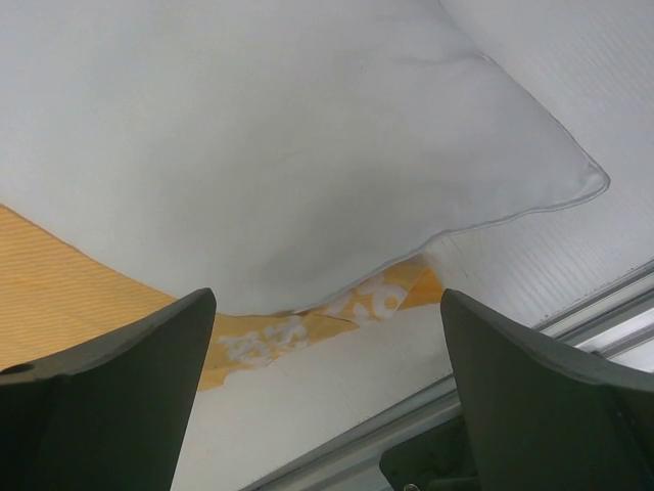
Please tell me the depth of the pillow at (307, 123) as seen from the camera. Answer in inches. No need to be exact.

The camera is 12 inches from the pillow at (307, 123).

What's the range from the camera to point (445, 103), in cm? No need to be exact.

It's roughly 28 centimetres from the lens.

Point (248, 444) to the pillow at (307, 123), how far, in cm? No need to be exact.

About 32 centimetres apart.

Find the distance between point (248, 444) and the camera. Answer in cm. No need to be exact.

Point (248, 444) sits about 40 centimetres away.

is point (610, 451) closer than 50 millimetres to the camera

no

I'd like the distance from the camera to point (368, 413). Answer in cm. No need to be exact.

Point (368, 413) sits about 35 centimetres away.

